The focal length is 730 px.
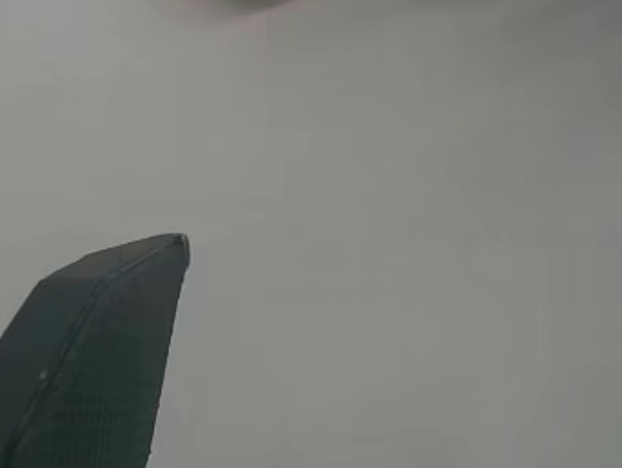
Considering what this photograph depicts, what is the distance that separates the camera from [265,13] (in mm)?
347

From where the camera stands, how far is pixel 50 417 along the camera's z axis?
6.4 cm

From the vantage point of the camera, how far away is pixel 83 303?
7.4cm

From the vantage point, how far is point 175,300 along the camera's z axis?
0.099 meters

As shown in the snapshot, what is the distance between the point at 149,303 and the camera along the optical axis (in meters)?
0.088

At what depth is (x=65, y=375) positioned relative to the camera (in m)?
0.066

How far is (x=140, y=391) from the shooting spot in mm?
84

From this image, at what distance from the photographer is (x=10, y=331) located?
0.237 feet

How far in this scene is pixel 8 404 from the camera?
0.063m
